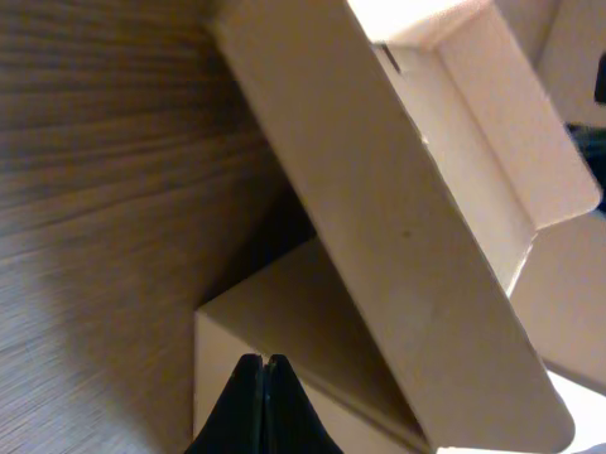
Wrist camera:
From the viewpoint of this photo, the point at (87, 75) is 9.5 cm away.
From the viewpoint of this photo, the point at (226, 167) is 15.0 cm away.
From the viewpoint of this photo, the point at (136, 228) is 12.4 cm away.
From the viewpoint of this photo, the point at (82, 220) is 10.7 cm away.
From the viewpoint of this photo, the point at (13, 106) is 8.3 cm away.
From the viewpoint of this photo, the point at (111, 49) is 9.7 cm away.
